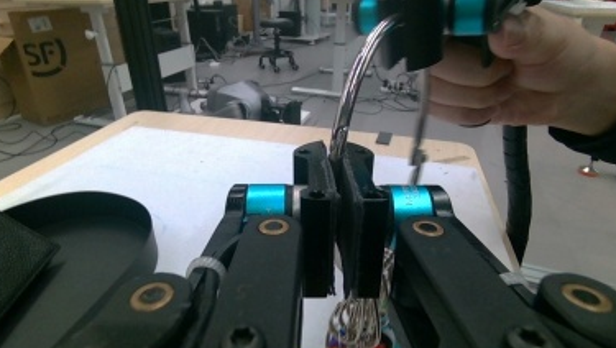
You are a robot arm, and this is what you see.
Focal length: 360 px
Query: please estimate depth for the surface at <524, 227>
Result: 32 centimetres.
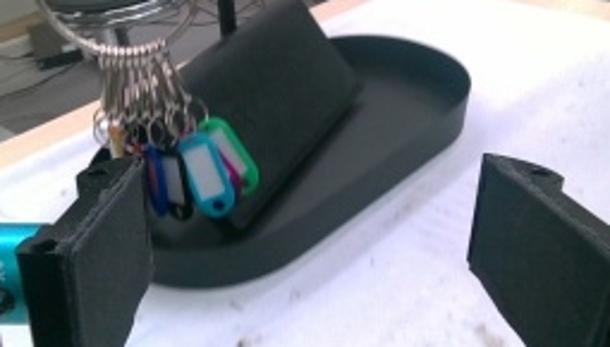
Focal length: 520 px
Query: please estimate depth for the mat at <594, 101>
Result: 41 centimetres.
